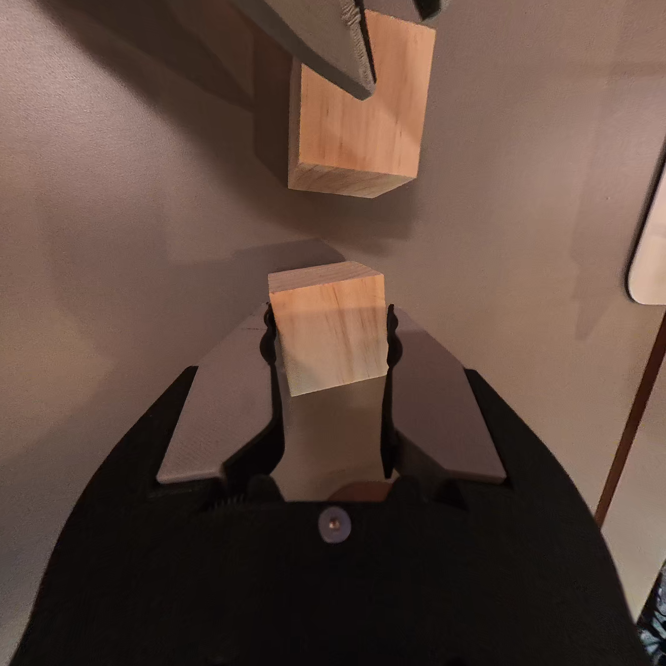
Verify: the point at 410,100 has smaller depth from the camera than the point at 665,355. Yes.
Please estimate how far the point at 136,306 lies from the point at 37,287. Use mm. 43
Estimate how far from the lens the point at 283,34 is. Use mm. 62
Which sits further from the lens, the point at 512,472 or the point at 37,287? point at 37,287
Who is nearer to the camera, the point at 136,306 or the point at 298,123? point at 298,123
